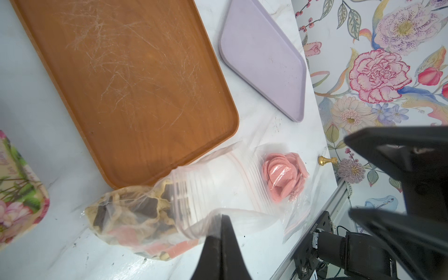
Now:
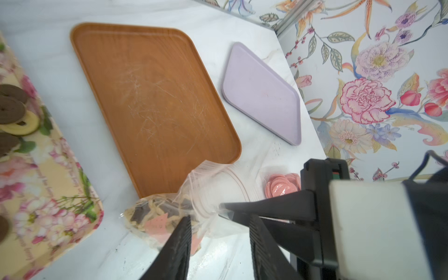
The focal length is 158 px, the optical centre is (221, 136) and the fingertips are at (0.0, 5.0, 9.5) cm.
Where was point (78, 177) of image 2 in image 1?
[5, 152]
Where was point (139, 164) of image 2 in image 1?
[105, 136]
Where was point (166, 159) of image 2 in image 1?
[144, 131]
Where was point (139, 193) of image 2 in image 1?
[105, 174]
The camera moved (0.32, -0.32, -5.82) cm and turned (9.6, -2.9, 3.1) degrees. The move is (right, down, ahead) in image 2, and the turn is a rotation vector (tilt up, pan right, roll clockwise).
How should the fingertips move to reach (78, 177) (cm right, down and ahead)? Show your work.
Match in image 1: (5, 152)
Lens distortion: small
Corrected for the turn = (5, 152) rotated by (-9.6, 2.9, -3.1) degrees = (21, 189)
Disparity in x = 21 - 78 = -57 px
Pixels from centre = 21 - 221 = -200 px
Depth = (focal length * move right - pixels from centre * move ahead) / disparity = (158 * 0.32 - (-200) * (-5.82)) / (-57) = (50.56 - 1164) / (-57) = -1113.44 / (-57) = 19.5 cm
Right of the camera: about -17.9 cm
Down from the camera: about 4.8 cm
From the fingertips = (right, down, depth) - fingertips = (-17.9, 4.8, 19.5) - (0.0, 5.0, 9.5) = (-17.9, -0.2, 10.0) cm
Between the fingers? no
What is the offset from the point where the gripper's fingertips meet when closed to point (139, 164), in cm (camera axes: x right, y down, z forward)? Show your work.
Match in image 1: (105, 136)
Lens distortion: small
Corrected for the turn = (105, 136) rotated by (-9.6, 2.9, -3.1) degrees = (116, 168)
Disparity in x = 116 - 139 = -23 px
Pixels from centre = 116 - 221 = -105 px
Depth = (focal length * move right - pixels from centre * move ahead) / disparity = (158 * 0.32 - (-105) * (-5.82)) / (-23) = (50.56 - 611.1) / (-23) = -560.54 / (-23) = 24.4 cm
Right of the camera: about -12.8 cm
Down from the camera: about 4.1 cm
From the fingertips = (right, down, depth) - fingertips = (-12.8, 4.1, 24.4) - (0.0, 5.0, 9.5) = (-12.8, -0.9, 14.9) cm
Between the fingers? no
